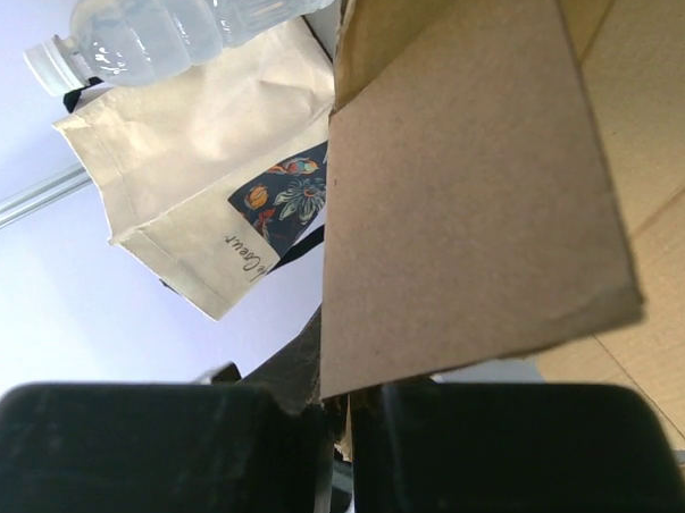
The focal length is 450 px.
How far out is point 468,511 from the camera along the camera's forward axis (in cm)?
2.9

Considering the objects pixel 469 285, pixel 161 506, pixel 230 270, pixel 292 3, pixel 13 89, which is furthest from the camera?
pixel 13 89

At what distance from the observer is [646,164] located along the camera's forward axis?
0.163 m

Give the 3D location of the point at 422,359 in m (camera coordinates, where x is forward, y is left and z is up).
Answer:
(0.065, -0.012, -0.015)

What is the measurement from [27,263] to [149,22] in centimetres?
64.9

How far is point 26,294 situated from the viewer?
746 millimetres

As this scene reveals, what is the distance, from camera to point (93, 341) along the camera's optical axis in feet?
2.462

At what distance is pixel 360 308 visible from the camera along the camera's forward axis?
0.079m

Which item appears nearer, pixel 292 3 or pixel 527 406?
pixel 527 406

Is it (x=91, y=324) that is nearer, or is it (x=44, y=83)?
(x=44, y=83)

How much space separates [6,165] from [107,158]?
1.097ft

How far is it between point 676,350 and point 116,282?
0.779 metres

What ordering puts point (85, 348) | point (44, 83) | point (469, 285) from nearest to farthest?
1. point (469, 285)
2. point (44, 83)
3. point (85, 348)

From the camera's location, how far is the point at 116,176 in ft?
1.466

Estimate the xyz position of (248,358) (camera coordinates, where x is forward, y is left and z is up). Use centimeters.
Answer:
(77.2, 16.3, -17.6)

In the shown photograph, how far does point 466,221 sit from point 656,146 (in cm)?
13.5

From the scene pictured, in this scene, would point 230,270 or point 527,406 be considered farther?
point 230,270

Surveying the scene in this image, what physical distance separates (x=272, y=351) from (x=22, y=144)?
48.4 centimetres

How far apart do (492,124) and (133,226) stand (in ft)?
1.370

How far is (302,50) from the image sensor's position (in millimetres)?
408

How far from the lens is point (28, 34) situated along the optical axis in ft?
1.552

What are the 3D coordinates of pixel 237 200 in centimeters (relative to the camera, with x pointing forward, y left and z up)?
(46.6, 10.9, 5.9)

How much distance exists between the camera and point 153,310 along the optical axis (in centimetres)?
76.3
